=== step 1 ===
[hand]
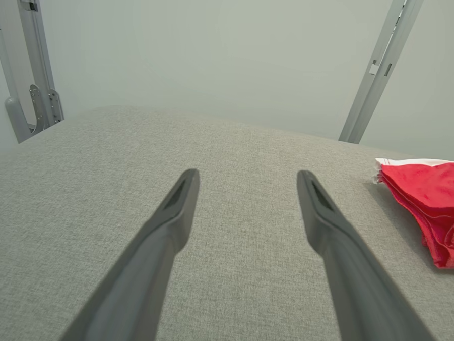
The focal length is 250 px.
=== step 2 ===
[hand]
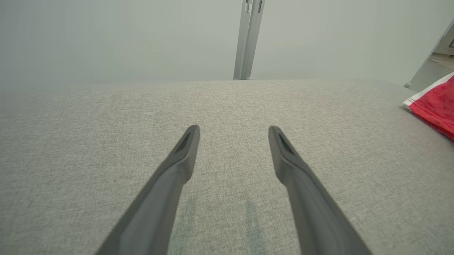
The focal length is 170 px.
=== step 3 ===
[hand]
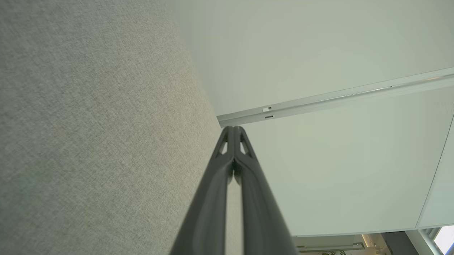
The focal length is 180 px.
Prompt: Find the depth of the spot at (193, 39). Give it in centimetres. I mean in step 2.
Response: 55.2 cm, roughly.

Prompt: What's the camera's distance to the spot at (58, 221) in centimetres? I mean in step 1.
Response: The camera is 23.6 cm from the spot at (58, 221).

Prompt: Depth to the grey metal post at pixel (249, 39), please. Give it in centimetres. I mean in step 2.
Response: I'd estimate 60.6 cm.

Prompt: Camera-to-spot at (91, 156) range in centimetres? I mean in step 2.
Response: Roughly 16.0 cm from the viewpoint.

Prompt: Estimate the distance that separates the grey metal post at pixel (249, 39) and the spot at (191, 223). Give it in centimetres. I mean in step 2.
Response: Roughly 61.1 cm in a straight line.

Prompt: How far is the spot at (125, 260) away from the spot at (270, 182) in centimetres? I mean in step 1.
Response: Straight line: 26.2 cm.

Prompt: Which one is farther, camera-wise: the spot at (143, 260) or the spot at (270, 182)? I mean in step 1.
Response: The spot at (270, 182), it's more distant.

